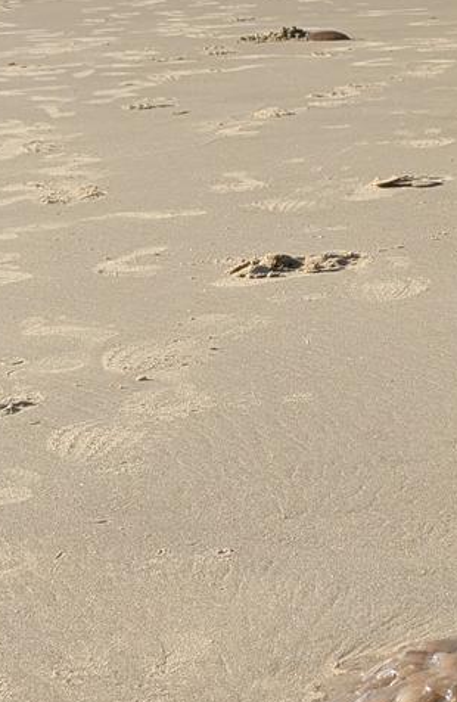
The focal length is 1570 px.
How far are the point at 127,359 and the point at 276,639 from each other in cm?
129

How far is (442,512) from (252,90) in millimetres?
4225

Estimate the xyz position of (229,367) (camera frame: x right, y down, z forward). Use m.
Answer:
(0.00, 0.04, 3.47)

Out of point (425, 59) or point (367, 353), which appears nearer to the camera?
point (367, 353)

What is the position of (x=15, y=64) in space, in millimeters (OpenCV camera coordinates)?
(-1053, -1418, 7757)

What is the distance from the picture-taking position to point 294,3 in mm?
9690

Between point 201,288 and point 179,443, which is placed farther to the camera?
point 201,288

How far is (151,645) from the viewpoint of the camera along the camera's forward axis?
7.78 ft

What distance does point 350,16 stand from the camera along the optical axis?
8916 millimetres

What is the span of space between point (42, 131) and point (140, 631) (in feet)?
12.7

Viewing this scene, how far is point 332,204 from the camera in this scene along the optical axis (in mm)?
4767

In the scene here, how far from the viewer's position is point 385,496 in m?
2.81

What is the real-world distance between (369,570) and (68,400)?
3.25ft

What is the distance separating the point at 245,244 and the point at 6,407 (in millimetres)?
1302

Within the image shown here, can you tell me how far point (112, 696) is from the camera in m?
2.24

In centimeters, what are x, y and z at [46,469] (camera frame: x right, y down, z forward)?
(-34, 22, 299)

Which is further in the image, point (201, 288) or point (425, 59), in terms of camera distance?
point (425, 59)

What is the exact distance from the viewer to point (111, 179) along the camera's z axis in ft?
17.3

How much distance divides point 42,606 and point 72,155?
10.9 feet

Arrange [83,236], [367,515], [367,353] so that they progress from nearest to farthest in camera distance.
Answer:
[367,515]
[367,353]
[83,236]

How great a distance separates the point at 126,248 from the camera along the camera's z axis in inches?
175

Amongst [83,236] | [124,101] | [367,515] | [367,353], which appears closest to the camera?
[367,515]

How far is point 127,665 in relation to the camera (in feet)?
7.61
